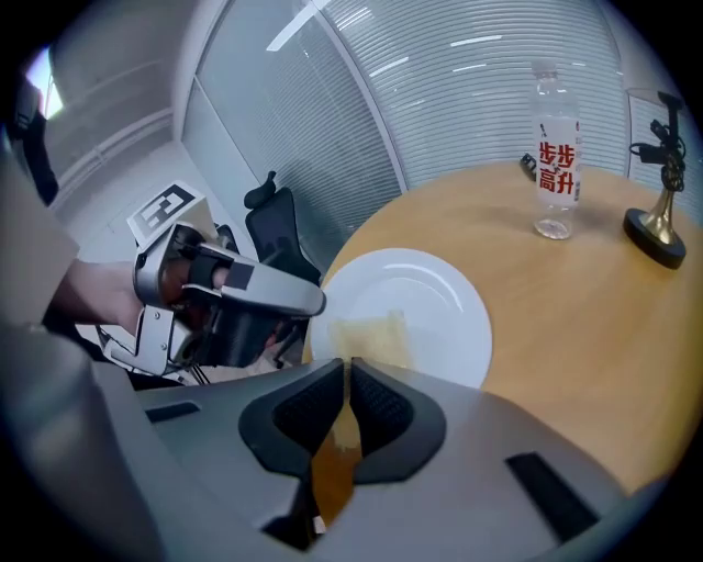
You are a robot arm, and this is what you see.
Which is at less depth: the surface at <261, 222> or the surface at <280, 292>?
Closer: the surface at <280, 292>
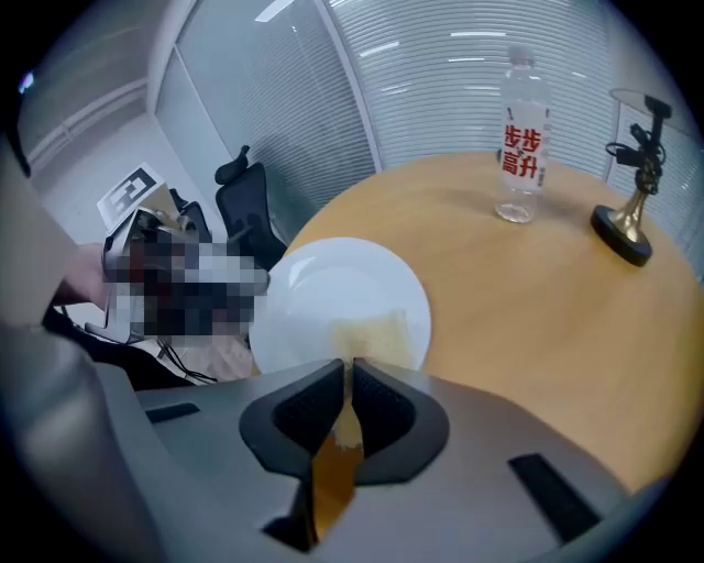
Which is at less depth: the plate at <331, 280> or the surface at <251, 212>?
Closer: the plate at <331, 280>
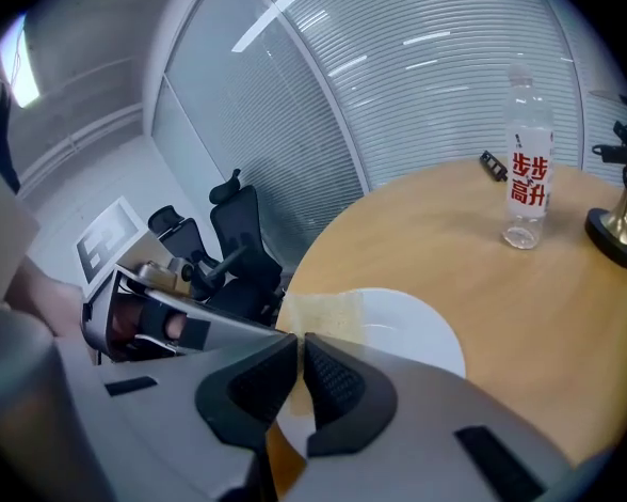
Which is at less depth: the plate at <406, 326> or the surface at <366, 169>?
Closer: the plate at <406, 326>
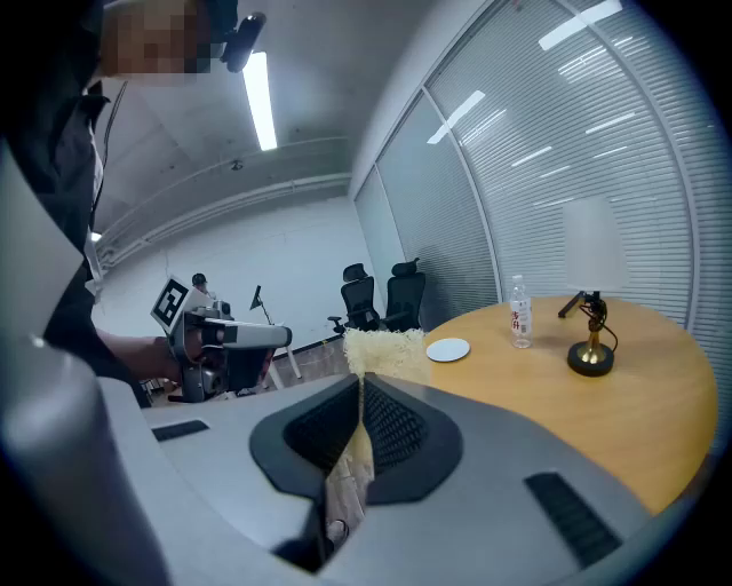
Which is at less depth: the surface at <479, 340> or the sponge at <378, 349>?
Closer: the sponge at <378, 349>
